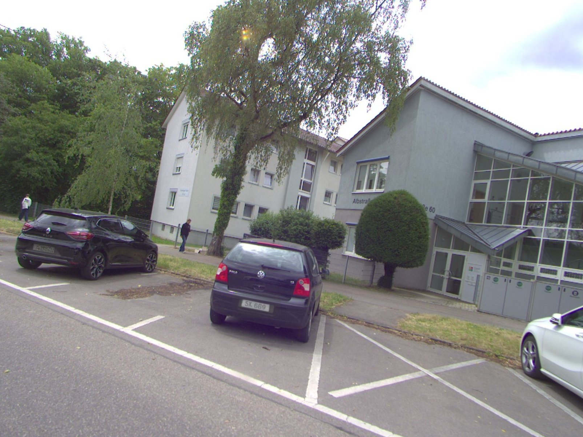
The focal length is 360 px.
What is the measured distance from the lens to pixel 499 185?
67.1ft

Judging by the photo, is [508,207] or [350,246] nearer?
[508,207]

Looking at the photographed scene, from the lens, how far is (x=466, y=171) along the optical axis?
19.0 m

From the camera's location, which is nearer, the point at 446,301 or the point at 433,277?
the point at 446,301

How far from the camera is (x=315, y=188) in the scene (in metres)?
29.9

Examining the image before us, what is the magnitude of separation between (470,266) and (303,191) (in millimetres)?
15458

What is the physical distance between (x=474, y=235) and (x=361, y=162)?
22.0ft

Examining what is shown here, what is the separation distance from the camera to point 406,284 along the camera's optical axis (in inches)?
683

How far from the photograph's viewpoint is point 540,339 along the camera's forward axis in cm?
564

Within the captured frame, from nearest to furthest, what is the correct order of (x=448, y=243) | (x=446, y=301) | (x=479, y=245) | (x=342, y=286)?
(x=342, y=286) < (x=446, y=301) < (x=479, y=245) < (x=448, y=243)

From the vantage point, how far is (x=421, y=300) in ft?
41.2

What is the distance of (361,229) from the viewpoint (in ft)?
48.5

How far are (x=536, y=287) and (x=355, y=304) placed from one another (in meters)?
6.23

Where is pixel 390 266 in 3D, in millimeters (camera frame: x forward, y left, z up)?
(14992, -4084, -1918)

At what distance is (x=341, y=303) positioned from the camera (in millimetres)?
9495

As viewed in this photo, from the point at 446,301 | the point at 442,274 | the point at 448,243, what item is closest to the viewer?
the point at 446,301

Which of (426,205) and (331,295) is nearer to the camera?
(331,295)

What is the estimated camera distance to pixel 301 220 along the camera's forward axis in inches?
610

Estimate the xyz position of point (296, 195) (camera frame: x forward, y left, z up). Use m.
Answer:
(28.23, -0.35, 1.75)

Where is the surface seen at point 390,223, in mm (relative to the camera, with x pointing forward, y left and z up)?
(13816, -3747, -184)

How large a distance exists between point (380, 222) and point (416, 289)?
5.25 meters

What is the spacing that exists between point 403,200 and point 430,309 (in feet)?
15.5

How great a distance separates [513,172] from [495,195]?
115 inches
